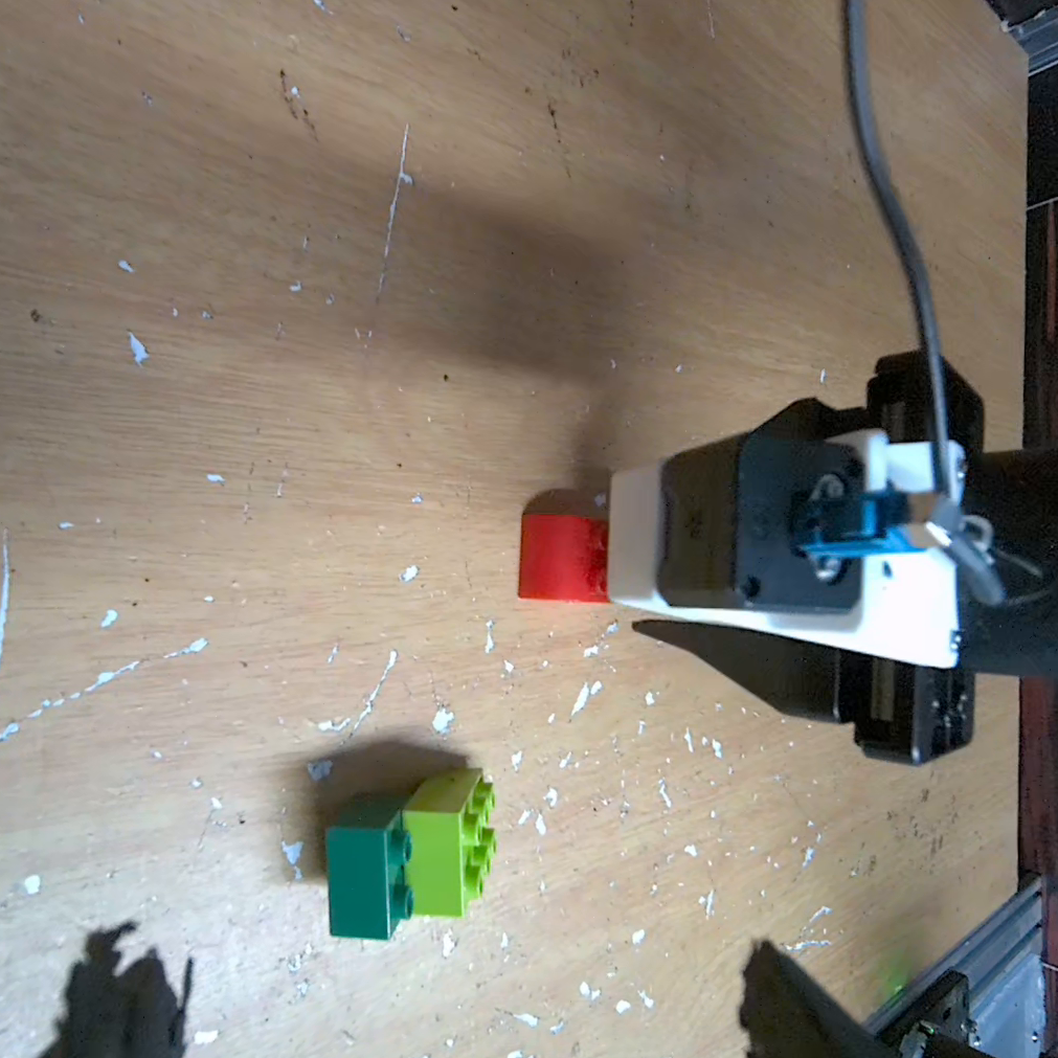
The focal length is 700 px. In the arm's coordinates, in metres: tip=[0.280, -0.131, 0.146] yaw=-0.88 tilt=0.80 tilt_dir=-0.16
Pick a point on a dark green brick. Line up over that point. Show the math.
Dark green brick: pixel (366, 867)
Spot straight below the gripper: (153, 783)
Error right in the image ≈ 0.053 m
Error up in the image ≈ -0.025 m
Image right, in the arm's axes = (cos(yaw), sin(yaw)) = (cos(-0.88), sin(-0.88)) = (0.637, -0.771)
Image up, in the arm's axes = (-sin(yaw), cos(yaw)) = (0.771, 0.637)
Move = error right × image right + error up × image up = 0.053 × (0.637, -0.771) + (-0.025) × (0.771, 0.637) = (0.014, -0.057) m
Goal = tip + move = (0.280, -0.131) + (0.014, -0.057) = (0.294, -0.188) m
Distance to move = √(0.014² + (-0.057)²) = 0.059 m
Already lined up (within 0.02 m)? 0.059 ≥ 0.02, so no
